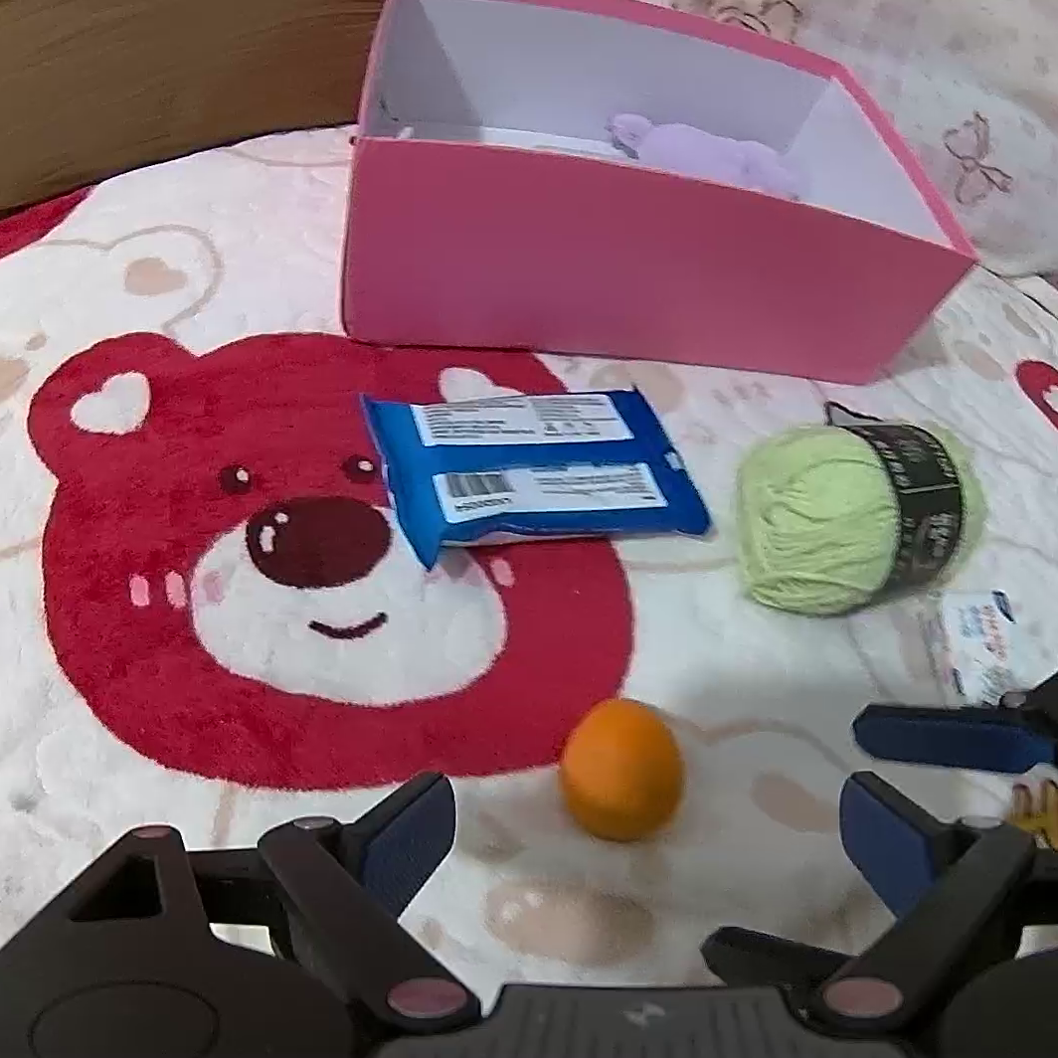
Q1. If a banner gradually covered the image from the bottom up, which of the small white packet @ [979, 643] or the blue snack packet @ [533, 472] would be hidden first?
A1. The small white packet

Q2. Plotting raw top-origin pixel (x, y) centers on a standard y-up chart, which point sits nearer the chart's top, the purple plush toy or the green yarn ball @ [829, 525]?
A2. The green yarn ball

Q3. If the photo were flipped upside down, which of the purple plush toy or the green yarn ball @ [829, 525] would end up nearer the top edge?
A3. The green yarn ball

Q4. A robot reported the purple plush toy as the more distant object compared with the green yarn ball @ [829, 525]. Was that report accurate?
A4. Yes

